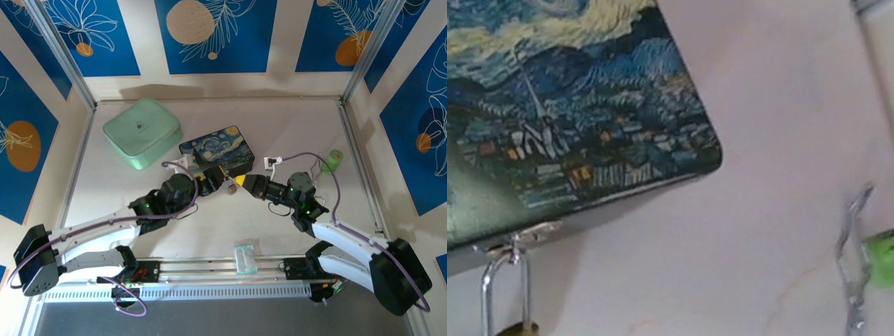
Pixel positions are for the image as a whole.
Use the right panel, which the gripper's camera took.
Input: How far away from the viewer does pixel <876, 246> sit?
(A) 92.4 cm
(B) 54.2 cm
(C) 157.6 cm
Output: (B)
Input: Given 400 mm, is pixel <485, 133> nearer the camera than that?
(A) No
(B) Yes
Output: (B)
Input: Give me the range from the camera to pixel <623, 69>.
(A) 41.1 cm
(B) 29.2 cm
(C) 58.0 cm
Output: (B)
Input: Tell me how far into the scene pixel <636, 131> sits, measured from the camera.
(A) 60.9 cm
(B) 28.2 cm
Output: (B)
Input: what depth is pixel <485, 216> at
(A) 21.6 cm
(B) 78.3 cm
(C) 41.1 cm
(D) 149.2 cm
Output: (A)
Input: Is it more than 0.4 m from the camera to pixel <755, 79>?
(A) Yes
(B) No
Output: (A)
